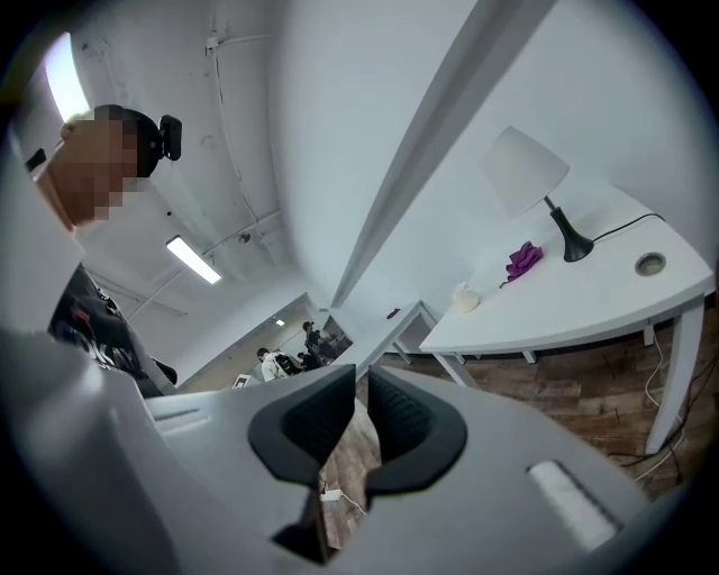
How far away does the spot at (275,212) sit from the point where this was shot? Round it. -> 2.4 m
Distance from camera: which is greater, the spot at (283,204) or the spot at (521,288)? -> the spot at (283,204)
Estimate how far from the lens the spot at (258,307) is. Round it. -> 3.3 m
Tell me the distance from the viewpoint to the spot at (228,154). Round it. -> 1.2 m
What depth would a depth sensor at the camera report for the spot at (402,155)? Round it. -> 0.7 m
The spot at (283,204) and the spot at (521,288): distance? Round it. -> 2.7 m
